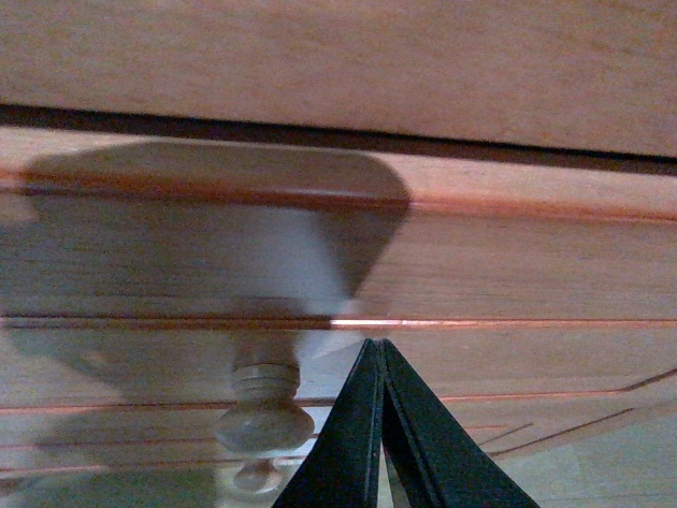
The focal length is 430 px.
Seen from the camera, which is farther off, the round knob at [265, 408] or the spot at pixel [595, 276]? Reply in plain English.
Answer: Of the pair the round knob at [265, 408] and the spot at pixel [595, 276], the one farther out is the round knob at [265, 408].
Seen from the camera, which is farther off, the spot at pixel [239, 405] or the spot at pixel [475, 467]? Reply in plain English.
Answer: Of the pair the spot at pixel [239, 405] and the spot at pixel [475, 467], the one farther out is the spot at pixel [239, 405].
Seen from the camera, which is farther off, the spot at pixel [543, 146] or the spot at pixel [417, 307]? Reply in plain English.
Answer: Of the pair the spot at pixel [543, 146] and the spot at pixel [417, 307], the one farther out is the spot at pixel [417, 307].
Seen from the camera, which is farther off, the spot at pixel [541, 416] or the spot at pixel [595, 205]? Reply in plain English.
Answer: Of the pair the spot at pixel [541, 416] and the spot at pixel [595, 205], the one farther out is the spot at pixel [541, 416].
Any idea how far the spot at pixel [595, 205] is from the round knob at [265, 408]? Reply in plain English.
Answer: From the spot at pixel [595, 205] to the round knob at [265, 408] it is 3.3 inches.
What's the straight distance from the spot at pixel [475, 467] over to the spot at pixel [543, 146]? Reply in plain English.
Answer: Going straight from the spot at pixel [475, 467] to the spot at pixel [543, 146] covers 1.9 inches.
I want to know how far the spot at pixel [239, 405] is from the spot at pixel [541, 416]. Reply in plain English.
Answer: The distance of the spot at pixel [239, 405] from the spot at pixel [541, 416] is about 6.1 inches.
